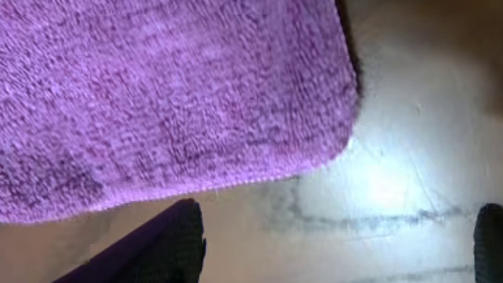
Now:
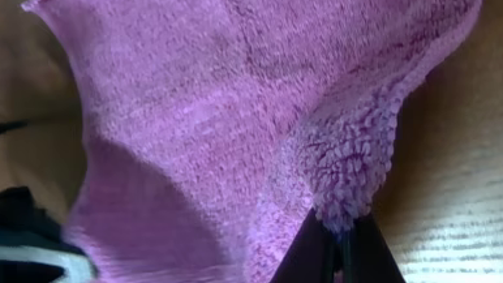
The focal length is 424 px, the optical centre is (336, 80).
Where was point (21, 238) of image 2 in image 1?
out of view
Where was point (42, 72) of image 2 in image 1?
out of view
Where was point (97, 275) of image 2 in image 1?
out of view
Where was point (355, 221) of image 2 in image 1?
on the gripper
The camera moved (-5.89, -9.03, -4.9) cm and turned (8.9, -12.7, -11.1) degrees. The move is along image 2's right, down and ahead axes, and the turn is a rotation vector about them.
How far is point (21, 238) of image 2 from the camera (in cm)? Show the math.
Same point in image 1: out of view, so can't triangulate
Depth ~ 24.0 cm
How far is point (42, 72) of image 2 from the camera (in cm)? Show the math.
Same point in image 1: out of view, so can't triangulate
Depth ~ 31.9 cm
